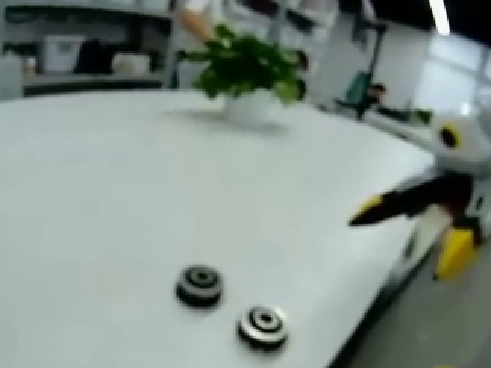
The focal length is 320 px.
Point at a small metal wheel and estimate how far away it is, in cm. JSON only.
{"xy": [202, 283], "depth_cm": 28.2}
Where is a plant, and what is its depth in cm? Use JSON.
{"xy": [246, 64], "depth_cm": 83.2}
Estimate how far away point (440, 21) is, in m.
3.217
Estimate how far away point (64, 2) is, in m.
1.479
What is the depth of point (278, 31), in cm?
301.1
